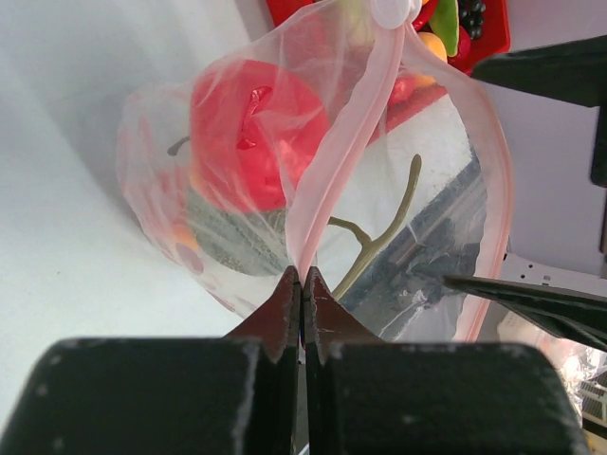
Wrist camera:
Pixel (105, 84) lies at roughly 323 mm from the camera.
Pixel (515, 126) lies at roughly 759 mm from the camera.
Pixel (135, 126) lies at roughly 324 mm from the camera.
